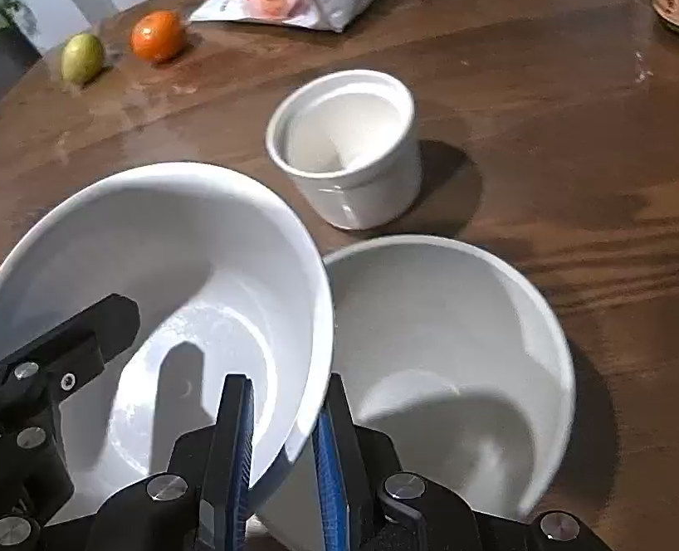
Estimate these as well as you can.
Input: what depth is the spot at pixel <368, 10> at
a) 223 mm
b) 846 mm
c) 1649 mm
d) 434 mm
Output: d
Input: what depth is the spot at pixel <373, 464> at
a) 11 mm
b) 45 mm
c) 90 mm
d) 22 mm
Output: c
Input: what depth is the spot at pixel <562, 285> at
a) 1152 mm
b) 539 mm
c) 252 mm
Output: c
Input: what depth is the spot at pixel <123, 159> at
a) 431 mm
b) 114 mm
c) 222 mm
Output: a
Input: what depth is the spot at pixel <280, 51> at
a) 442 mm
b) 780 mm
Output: a
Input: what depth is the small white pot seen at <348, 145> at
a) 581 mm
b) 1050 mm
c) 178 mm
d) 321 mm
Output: d
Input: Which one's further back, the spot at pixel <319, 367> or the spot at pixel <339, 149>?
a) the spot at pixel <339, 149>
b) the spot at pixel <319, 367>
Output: a
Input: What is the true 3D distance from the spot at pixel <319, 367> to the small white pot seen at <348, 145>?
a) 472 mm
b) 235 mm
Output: b
